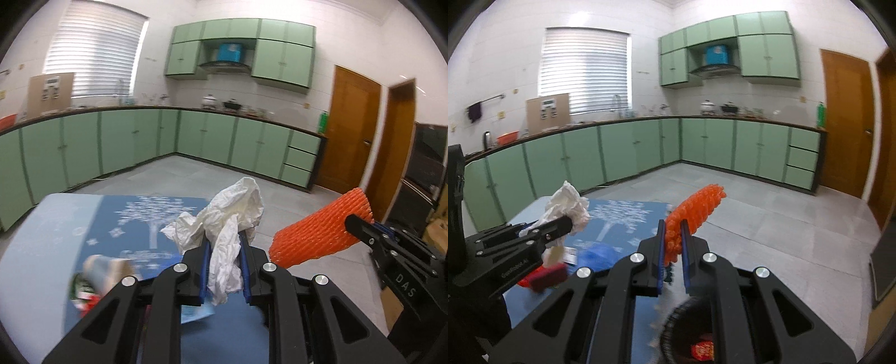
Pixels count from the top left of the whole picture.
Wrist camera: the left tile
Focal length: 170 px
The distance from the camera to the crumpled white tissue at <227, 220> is 0.3 ft.
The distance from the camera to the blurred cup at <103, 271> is 0.6 ft.
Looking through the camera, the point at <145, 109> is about 5.6 ft away.
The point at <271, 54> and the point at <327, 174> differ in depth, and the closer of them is the point at <271, 54>.
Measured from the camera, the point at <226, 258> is 0.3 ft away.
